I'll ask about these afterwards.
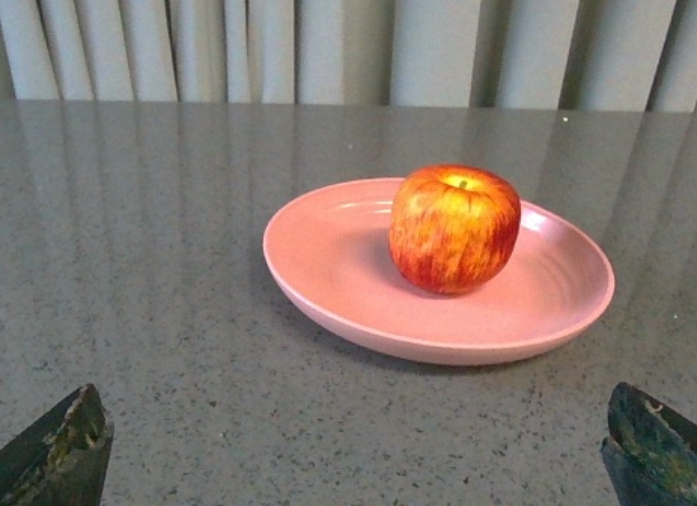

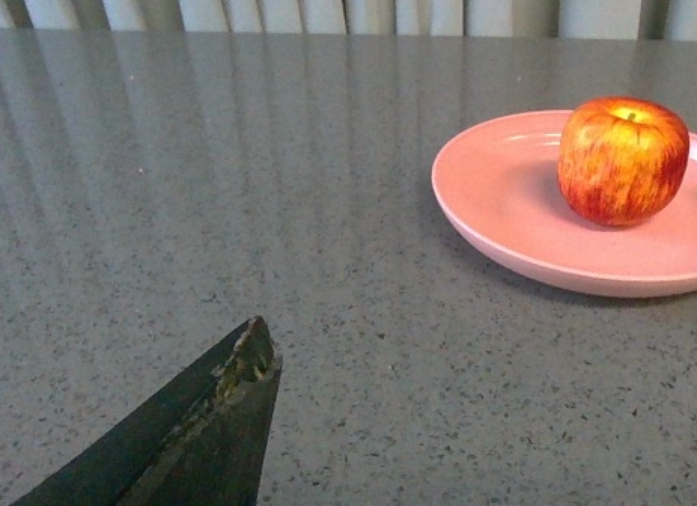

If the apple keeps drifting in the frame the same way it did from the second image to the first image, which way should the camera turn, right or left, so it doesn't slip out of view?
left
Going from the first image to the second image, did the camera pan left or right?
left
